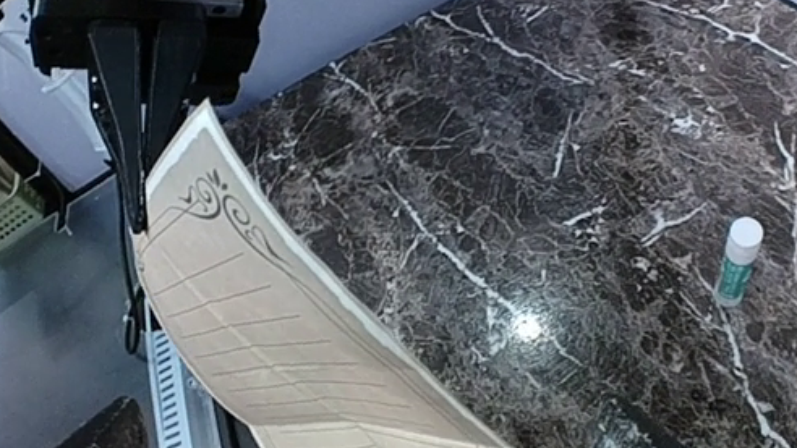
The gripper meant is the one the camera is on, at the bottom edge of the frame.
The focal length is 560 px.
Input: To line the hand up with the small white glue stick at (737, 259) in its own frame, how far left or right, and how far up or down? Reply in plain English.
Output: You'd move 24.3 cm to the right and 10.8 cm down.
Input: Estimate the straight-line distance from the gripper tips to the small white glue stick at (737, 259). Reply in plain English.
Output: approx 32.3 cm
